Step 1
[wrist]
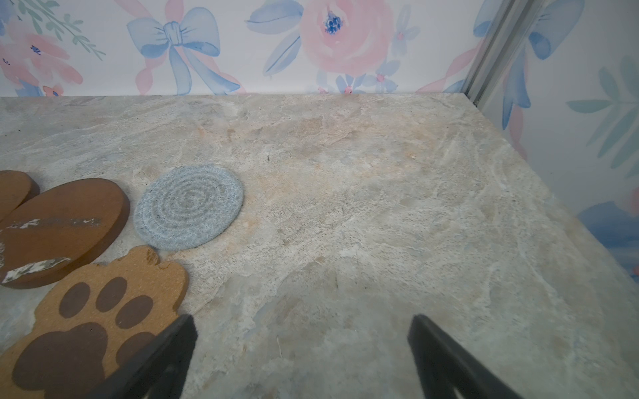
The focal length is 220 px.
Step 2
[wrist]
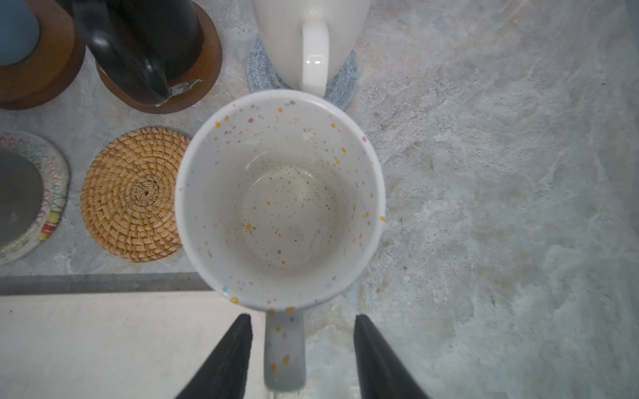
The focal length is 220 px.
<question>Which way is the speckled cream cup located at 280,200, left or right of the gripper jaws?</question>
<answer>left</answer>
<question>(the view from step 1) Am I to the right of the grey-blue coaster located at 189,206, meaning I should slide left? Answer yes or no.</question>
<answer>yes</answer>
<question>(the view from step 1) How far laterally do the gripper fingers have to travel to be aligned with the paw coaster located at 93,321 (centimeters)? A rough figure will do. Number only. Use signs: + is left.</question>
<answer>15</answer>
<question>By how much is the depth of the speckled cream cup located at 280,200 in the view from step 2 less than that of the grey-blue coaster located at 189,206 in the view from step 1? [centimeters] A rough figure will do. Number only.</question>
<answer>4</answer>
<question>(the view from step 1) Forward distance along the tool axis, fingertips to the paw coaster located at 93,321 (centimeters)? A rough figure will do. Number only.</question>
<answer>5</answer>
